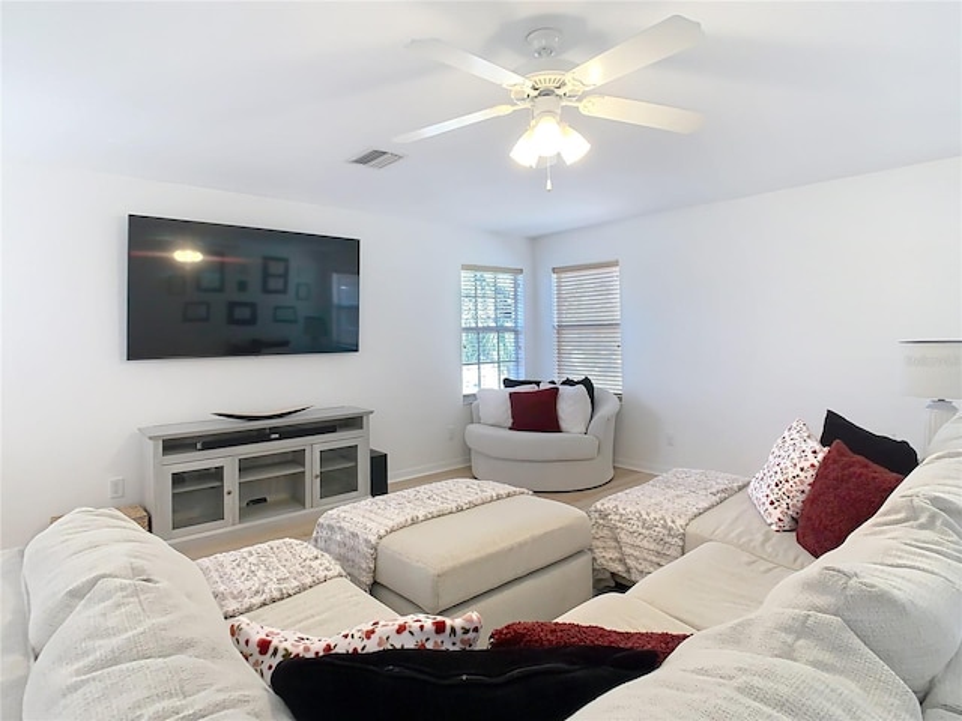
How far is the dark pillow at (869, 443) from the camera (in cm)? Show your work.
Endpoints: (823, 425), (917, 465)
Actual size ~ 41.0 cm
Size in pixels = sqrt((917 - 823)**2 + (465 - 425)**2) = 102 px
Focal length ~ 530 px
Depth = focal length * actual size / size in pixels = 530 * 41.0 / 102 = 213.0 cm
